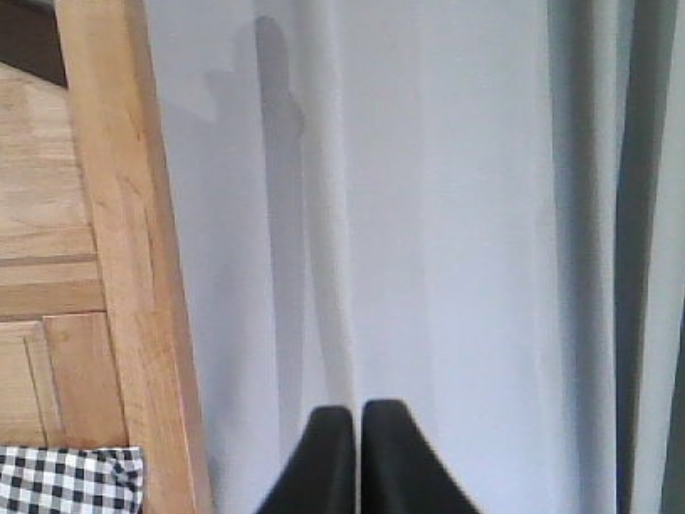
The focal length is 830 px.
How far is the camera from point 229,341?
3.061 ft

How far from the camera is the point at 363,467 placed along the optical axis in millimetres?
101

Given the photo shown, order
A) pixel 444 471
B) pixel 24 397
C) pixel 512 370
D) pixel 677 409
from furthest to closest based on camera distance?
1. pixel 677 409
2. pixel 512 370
3. pixel 24 397
4. pixel 444 471

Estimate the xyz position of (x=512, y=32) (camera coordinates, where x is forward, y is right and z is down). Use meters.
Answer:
(0.828, 0.169, -0.223)

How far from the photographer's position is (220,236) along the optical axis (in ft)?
3.00

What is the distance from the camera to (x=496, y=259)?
883mm

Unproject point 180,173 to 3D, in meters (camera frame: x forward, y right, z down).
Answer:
(0.896, -0.173, -0.089)

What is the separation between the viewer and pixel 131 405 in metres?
0.82

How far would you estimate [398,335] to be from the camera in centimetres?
89.0

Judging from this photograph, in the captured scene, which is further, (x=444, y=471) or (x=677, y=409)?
(x=677, y=409)

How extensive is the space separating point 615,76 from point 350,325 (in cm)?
38.9

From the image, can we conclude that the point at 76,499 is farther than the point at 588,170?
No

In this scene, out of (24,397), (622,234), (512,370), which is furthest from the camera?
(622,234)

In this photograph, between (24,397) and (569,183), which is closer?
(24,397)

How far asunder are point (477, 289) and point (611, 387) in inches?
9.57

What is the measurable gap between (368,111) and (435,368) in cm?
29.2

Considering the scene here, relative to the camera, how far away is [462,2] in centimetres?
83.0

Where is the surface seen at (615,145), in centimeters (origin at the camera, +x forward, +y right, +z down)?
(91.3, 29.9, -12.2)

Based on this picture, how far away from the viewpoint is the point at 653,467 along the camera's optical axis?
1.04 metres

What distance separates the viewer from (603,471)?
104.4cm

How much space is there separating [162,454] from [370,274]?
0.901 ft

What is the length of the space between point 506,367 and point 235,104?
1.326 ft

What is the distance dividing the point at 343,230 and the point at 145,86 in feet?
0.76
